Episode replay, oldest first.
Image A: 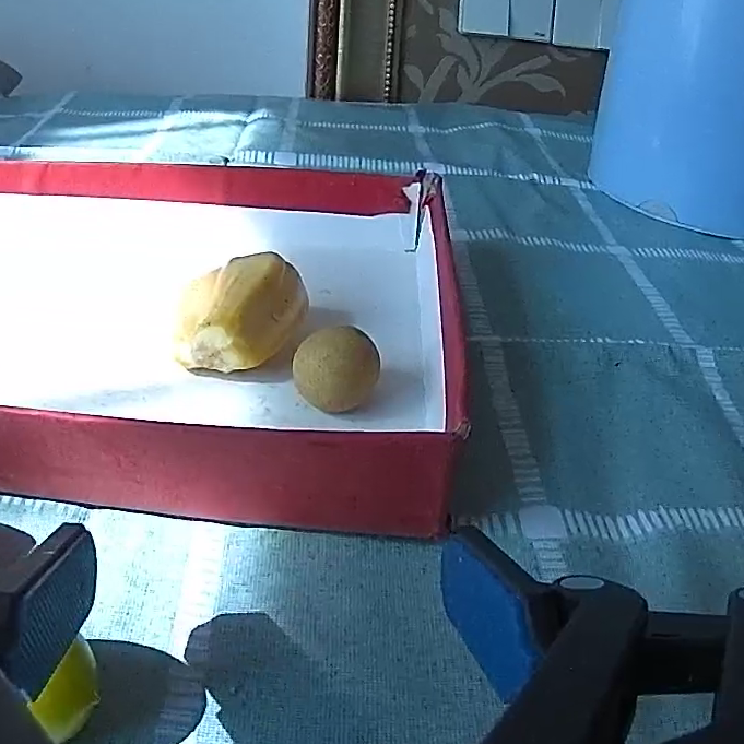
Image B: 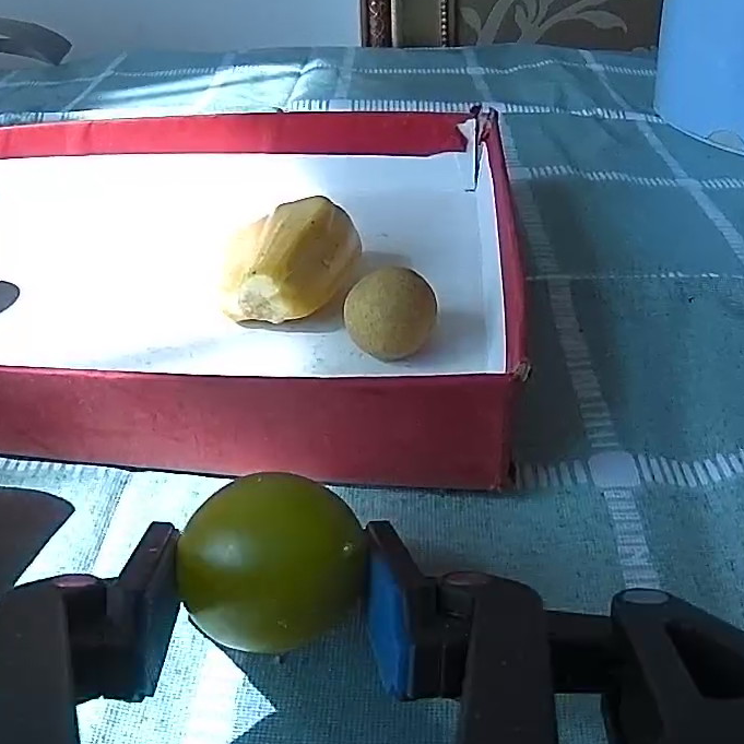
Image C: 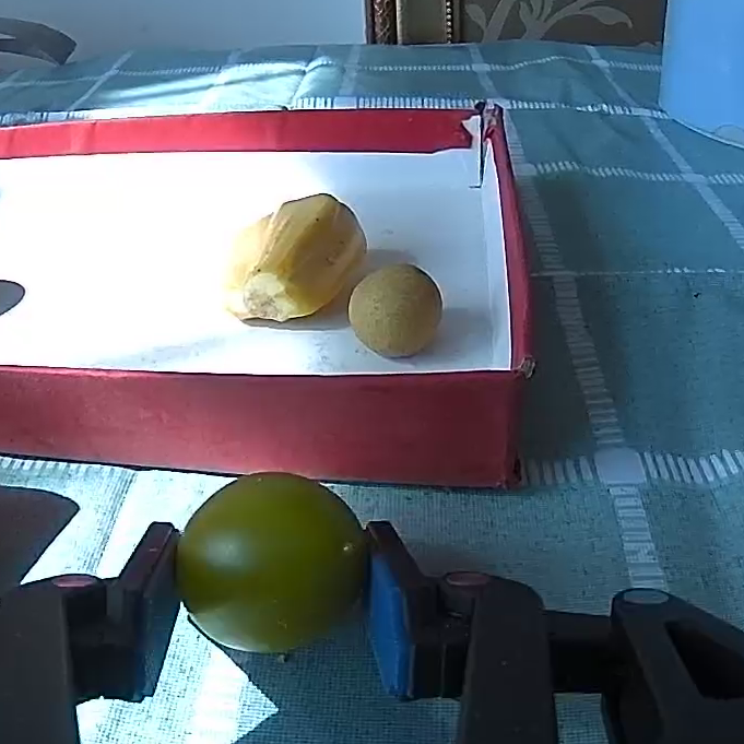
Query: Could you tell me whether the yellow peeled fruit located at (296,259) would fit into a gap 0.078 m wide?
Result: Yes
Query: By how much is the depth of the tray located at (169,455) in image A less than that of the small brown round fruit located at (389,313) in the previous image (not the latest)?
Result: 0.031 m
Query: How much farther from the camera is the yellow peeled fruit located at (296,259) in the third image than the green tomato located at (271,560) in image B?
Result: 0.130 m
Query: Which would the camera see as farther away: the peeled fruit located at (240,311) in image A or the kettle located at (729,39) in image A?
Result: The kettle
